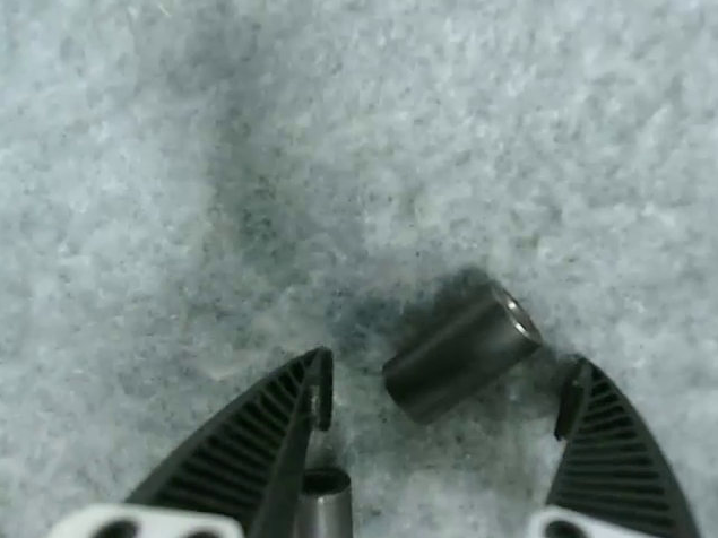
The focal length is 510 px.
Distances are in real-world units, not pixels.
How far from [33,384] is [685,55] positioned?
0.684ft

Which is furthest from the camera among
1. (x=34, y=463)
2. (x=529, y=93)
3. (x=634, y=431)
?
(x=34, y=463)

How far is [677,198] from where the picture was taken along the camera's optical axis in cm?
10.4

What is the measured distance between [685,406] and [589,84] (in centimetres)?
7.1

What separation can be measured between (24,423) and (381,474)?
0.424 feet

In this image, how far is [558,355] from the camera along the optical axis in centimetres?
11.4

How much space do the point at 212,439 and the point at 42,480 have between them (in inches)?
4.88

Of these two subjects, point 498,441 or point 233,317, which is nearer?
point 498,441

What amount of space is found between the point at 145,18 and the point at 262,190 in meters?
0.066

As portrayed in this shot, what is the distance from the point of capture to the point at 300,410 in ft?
0.345

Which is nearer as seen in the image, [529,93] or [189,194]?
[529,93]

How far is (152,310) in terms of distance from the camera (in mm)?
156

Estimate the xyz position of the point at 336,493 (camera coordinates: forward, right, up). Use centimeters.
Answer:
(12.7, -0.6, -5.5)

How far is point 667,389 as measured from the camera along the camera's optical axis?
0.106m

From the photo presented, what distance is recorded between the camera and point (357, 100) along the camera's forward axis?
13.0cm

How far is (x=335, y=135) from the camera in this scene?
13.2 cm

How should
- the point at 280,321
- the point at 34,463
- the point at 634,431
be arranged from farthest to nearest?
the point at 34,463 > the point at 280,321 > the point at 634,431

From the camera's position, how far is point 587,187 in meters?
0.111

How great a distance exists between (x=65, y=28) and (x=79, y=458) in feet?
0.455

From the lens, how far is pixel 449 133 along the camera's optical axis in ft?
0.398

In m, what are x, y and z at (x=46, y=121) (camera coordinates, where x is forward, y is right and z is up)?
(0.169, -0.102, 0.048)

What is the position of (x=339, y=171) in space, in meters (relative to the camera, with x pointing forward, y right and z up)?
(0.132, -0.005, 0.025)

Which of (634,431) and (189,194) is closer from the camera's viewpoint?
(634,431)
